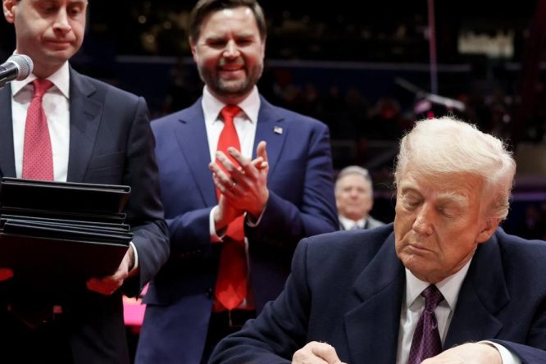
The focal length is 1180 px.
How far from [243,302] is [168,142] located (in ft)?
1.67

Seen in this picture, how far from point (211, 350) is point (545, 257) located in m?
1.07

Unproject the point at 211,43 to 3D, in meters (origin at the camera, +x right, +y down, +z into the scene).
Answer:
(-0.16, -0.37, 3.16)

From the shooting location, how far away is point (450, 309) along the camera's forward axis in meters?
2.03

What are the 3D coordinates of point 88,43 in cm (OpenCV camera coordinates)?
(-297, -223, 1902)

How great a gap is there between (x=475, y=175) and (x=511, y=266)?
0.70 feet

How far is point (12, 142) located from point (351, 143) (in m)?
14.7

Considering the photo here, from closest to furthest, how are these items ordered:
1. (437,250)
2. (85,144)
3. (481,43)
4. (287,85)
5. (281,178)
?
(437,250) → (85,144) → (281,178) → (287,85) → (481,43)

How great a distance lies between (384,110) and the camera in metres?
17.4

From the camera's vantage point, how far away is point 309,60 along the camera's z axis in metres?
19.2

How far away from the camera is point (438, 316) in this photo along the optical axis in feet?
6.68

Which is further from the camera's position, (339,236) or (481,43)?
(481,43)

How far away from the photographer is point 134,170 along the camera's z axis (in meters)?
2.68

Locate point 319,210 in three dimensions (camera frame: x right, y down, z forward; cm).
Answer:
(12, 7, 310)

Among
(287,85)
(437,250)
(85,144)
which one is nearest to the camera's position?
(437,250)

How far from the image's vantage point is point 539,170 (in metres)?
17.1

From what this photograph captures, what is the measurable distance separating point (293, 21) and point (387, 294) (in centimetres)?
1825

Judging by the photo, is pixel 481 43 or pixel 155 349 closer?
pixel 155 349

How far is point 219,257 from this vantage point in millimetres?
2980

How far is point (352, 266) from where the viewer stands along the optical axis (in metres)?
2.13

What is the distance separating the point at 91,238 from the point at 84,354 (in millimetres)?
357

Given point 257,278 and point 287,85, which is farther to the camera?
point 287,85

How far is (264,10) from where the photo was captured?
65.3 feet
